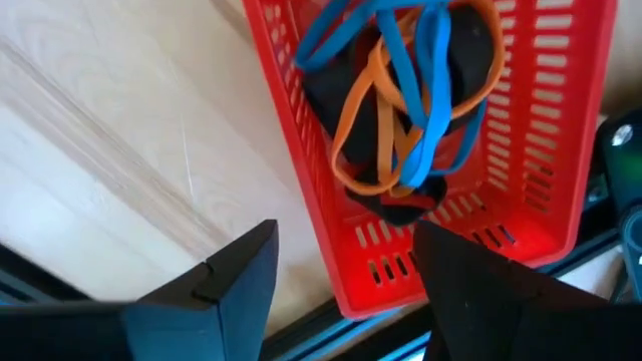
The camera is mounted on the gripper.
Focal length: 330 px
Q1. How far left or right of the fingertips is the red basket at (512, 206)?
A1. Right 9.2 centimeters.

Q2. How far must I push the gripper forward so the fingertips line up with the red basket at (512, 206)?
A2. 6.2 centimeters.

